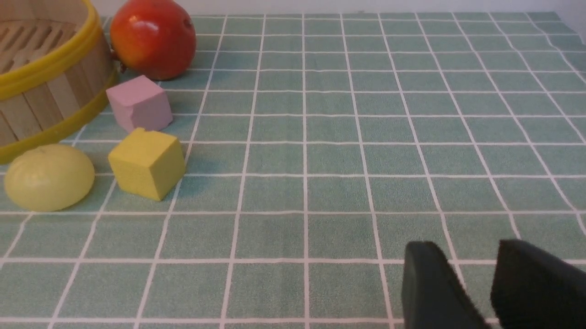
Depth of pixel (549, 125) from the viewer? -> 37.2 centimeters
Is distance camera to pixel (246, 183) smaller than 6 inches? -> No
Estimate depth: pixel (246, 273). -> 26.4 centimeters
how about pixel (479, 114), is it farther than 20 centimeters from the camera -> Yes
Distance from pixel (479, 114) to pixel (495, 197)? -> 10.7 centimeters
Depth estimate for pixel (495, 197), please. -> 31.1 centimeters
